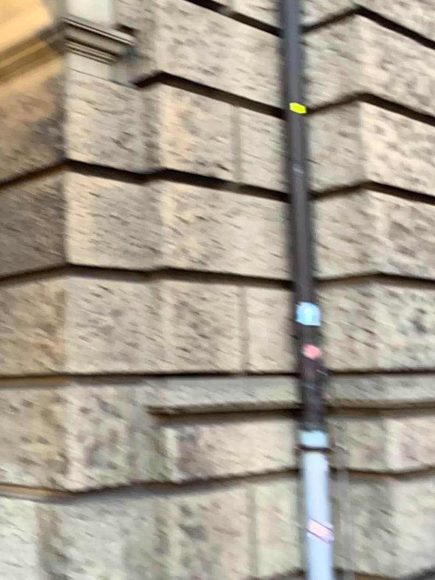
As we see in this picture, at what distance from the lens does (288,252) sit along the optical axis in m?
4.81

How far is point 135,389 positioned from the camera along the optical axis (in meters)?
4.12

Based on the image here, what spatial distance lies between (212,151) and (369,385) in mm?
1483

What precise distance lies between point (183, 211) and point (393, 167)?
126 centimetres

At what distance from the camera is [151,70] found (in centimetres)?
434

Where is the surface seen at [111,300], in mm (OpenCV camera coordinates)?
(-510, 52, 4092)

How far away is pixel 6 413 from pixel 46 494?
480mm

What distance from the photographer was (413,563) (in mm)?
4513

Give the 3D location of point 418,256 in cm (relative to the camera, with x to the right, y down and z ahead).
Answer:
(110, -19, 480)

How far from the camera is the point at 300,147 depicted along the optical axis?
4860 millimetres

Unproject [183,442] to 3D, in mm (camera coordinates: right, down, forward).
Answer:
(-167, 741, 4257)

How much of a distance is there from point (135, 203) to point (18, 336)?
87 centimetres

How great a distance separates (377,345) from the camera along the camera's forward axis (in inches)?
182

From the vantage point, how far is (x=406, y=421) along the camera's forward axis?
15.2 ft

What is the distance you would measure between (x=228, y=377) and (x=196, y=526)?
0.74 m

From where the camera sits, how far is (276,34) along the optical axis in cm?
490

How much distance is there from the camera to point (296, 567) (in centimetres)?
465
